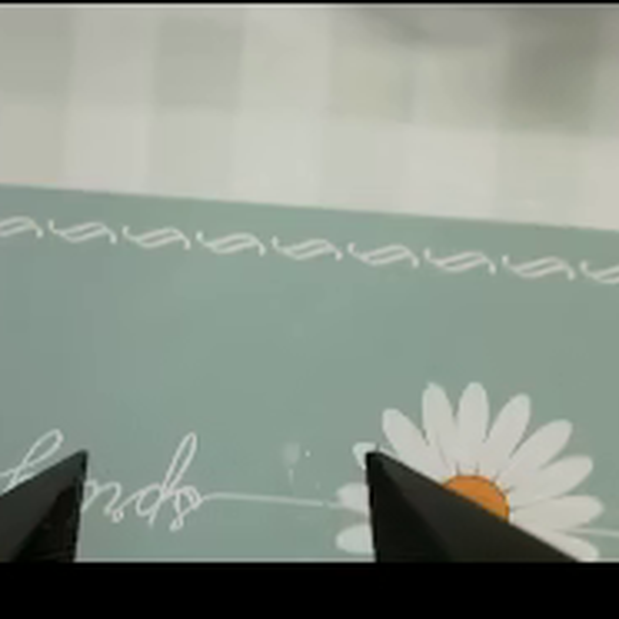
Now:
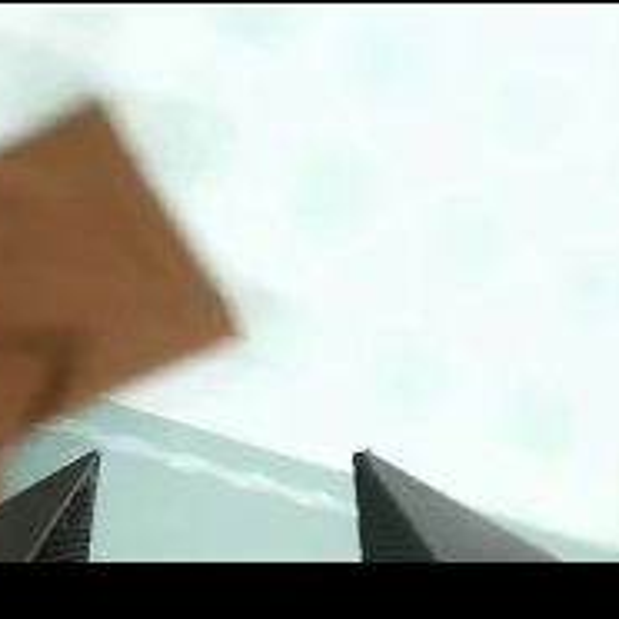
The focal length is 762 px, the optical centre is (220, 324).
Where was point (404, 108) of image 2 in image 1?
out of view
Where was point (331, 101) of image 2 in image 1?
out of view
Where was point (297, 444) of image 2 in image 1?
[238, 193]
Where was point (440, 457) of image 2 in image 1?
[404, 168]
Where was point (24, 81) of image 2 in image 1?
out of view
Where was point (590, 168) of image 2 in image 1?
out of view
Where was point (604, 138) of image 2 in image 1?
out of view
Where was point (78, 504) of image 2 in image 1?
on the gripper
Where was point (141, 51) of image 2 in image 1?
out of view
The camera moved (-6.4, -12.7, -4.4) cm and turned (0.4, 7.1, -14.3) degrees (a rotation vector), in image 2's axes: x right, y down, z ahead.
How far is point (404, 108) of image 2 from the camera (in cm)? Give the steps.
Match in image 1: out of view, so can't triangulate
Depth by eye ≈ 42.1 cm
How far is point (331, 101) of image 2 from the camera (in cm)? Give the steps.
Match in image 1: out of view, so can't triangulate
Depth by eye ≈ 41.7 cm
